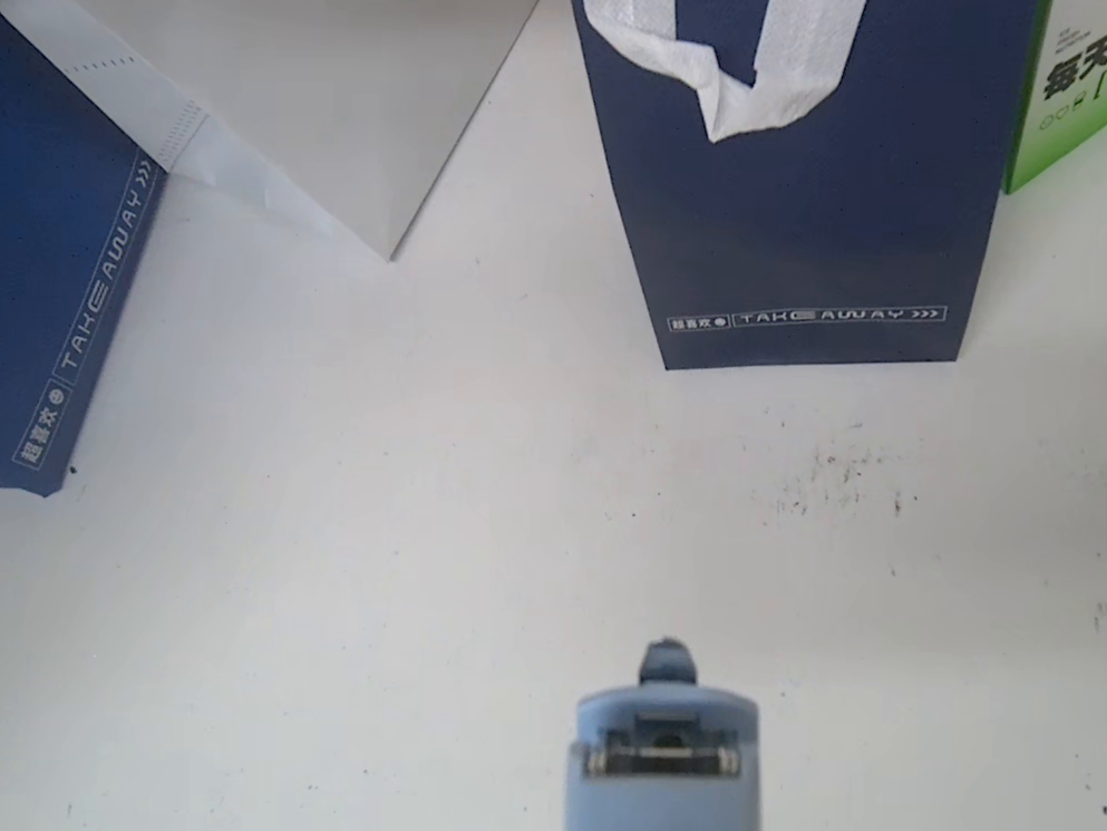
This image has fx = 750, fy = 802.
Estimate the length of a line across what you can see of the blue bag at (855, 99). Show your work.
Actual span ~ 12.2 cm
Opposite edges: (593, 99), (1020, 99)
Span in pixels = 1020 - 593 = 427 px
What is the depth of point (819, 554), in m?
0.30
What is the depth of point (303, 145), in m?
0.35
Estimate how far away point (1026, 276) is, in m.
0.31
